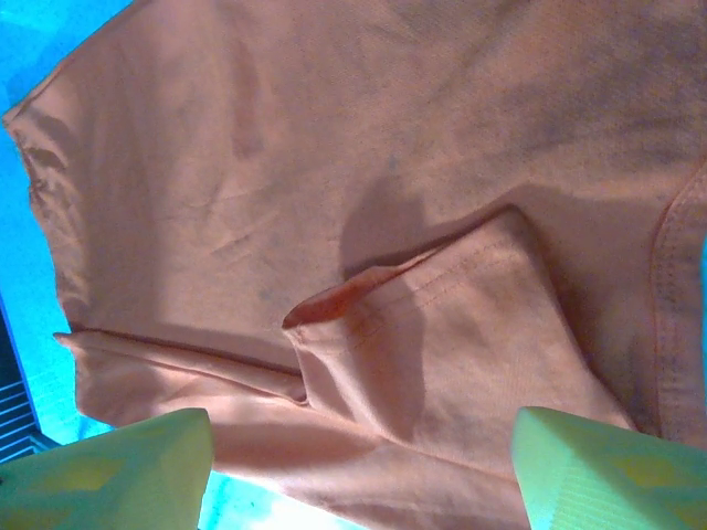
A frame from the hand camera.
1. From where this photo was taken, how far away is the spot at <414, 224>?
~0.20 metres
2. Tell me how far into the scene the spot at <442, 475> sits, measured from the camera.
~0.23 metres
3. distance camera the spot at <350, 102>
~0.21 metres
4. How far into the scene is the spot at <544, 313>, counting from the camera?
~0.17 metres
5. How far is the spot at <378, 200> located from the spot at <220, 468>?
~0.25 metres
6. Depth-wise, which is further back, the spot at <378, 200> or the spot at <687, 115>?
the spot at <378, 200>
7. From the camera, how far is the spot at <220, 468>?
~0.33 metres
